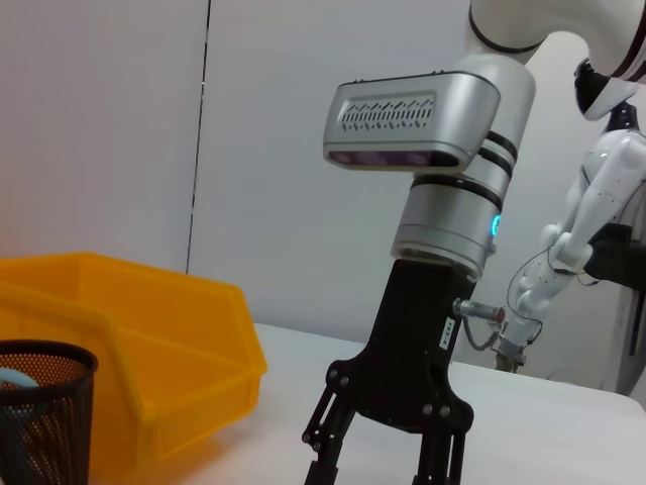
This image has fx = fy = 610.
Input: Can you tell me whether the spot at [209, 253] or the spot at [294, 361] is closer to the camera? Answer in JSON.
Output: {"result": "spot at [294, 361]"}
Input: Give the depth of the spot at [50, 197] relative to the camera. [cm] Answer in JSON.
Output: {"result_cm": 75.1}
Input: How much more distant from the viewpoint is the spot at [458, 41] than the spot at [110, 333], in cm? Answer in JSON.
Output: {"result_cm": 40.1}
Input: Which sits closer to the camera, the spot at [207, 217] or the spot at [564, 65], in this frame? Answer in JSON.
Output: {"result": "spot at [207, 217]"}
Input: how far apart the spot at [294, 361] and the spot at [110, 333]
[cm] Answer in JSON.
Output: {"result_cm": 35.4}
